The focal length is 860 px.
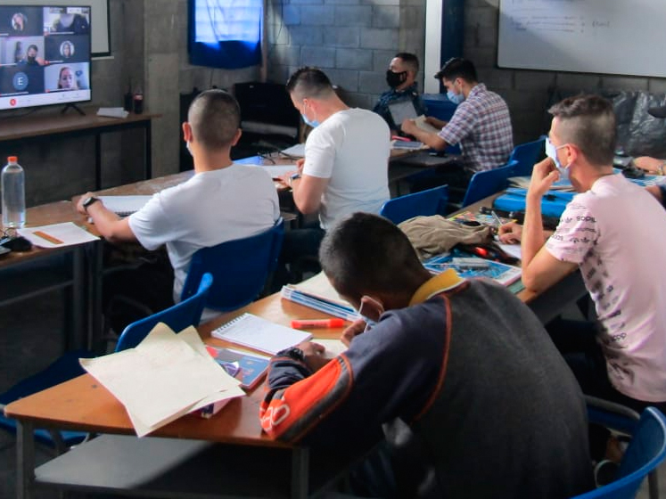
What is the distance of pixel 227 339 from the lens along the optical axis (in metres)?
2.20

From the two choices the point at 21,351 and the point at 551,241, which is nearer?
the point at 551,241

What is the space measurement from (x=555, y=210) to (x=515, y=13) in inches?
159

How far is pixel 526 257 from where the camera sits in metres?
2.66

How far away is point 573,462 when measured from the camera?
1660 mm

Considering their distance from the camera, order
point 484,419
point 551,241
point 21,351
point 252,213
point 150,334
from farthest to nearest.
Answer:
1. point 21,351
2. point 252,213
3. point 551,241
4. point 150,334
5. point 484,419

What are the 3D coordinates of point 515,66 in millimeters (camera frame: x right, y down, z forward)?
(1563, -1567, 7362)

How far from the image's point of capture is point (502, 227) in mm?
3199

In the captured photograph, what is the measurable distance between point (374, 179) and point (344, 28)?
4158mm

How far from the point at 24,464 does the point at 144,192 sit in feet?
7.55

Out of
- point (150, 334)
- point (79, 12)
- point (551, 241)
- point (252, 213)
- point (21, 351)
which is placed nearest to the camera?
point (150, 334)

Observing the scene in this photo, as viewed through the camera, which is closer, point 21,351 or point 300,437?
point 300,437

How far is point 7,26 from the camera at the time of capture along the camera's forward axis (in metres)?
5.56

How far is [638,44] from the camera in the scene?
22.1 ft

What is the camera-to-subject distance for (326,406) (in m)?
1.60

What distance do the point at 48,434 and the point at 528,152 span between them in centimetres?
349

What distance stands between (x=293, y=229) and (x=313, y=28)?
3899 millimetres

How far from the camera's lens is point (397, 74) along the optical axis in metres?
6.31

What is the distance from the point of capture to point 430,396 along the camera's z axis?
1.57 m

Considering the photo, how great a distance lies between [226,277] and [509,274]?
93 cm

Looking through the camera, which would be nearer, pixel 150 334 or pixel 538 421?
pixel 538 421

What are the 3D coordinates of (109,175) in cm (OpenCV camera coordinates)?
(-180, -59, 698)

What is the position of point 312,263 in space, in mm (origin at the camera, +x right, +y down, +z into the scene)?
(-91, 61, 3840)
